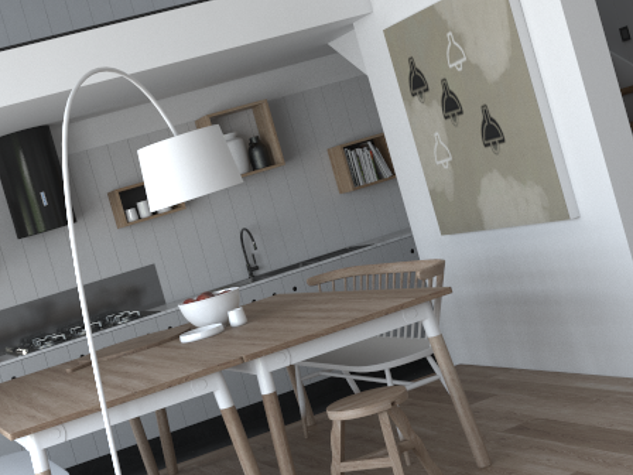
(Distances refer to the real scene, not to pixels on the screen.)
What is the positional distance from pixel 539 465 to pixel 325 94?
4775 mm

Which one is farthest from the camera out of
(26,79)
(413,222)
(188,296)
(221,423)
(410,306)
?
(188,296)

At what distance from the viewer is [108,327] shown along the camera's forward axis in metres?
8.06

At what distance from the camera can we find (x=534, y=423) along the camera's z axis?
5683 millimetres

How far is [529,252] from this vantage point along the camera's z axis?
656cm

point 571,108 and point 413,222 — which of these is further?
point 413,222

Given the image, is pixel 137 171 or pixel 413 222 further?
pixel 137 171

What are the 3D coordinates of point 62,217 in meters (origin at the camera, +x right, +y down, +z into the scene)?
(-1.67, -0.14, 8.10)

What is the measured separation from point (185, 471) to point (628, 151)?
2.80 meters

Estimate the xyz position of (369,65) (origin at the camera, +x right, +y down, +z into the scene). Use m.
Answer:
(0.31, -1.03, 7.59)

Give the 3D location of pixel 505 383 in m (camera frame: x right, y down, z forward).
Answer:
(0.99, 0.77, 6.69)

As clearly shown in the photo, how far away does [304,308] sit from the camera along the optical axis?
5865mm

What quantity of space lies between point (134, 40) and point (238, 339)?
2.20m

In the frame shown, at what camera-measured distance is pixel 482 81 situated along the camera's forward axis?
6.39m

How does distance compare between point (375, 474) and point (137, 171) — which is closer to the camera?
point (375, 474)

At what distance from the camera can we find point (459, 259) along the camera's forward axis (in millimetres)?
7247

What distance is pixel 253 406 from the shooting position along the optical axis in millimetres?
8343

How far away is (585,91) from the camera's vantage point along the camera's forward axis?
5.75 m

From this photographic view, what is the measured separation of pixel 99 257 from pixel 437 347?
396cm

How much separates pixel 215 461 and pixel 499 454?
1938mm

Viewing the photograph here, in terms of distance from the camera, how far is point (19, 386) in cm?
599

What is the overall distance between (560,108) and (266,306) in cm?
178

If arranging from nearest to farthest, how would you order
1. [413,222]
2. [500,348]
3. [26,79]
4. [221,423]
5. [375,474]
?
1. [375,474]
2. [26,79]
3. [500,348]
4. [413,222]
5. [221,423]
